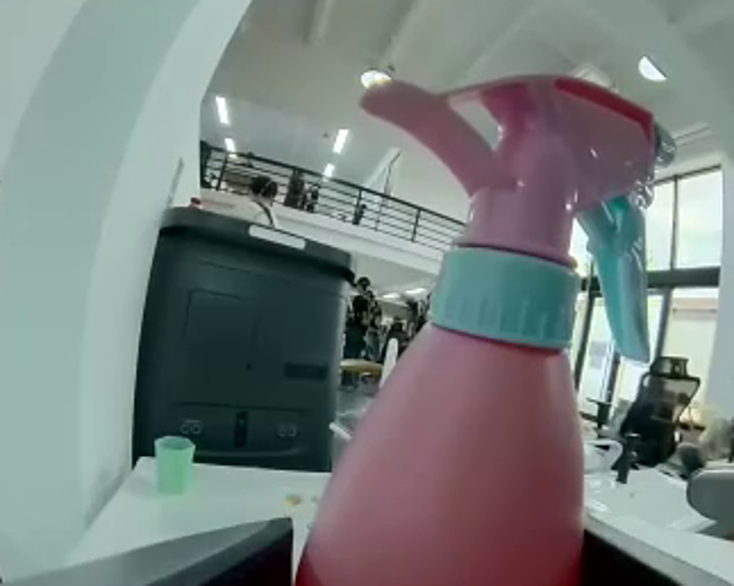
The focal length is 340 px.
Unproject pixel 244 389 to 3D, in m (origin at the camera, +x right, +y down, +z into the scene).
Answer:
(-0.300, 0.223, 0.798)

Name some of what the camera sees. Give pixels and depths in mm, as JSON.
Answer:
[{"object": "pink spray bottle", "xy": [451, 514], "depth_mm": 58}]

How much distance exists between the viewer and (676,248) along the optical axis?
4.30 metres

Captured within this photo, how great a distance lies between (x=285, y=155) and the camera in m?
6.79

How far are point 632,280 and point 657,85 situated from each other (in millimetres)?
6504

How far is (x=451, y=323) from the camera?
2.97 inches

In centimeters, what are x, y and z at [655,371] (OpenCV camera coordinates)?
(219.9, 52.5, 201.8)

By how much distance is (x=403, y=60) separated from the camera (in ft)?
18.99

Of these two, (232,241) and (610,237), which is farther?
(232,241)

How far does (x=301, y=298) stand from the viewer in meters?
0.88

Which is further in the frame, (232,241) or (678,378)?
(678,378)

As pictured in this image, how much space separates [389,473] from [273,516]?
607 millimetres

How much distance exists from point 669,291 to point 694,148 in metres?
2.39

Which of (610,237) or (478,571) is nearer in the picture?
(478,571)

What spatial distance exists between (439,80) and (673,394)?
20.958ft

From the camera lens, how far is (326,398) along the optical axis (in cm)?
90.4

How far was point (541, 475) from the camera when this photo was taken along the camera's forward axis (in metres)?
0.06

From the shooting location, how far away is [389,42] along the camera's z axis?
5.48 meters
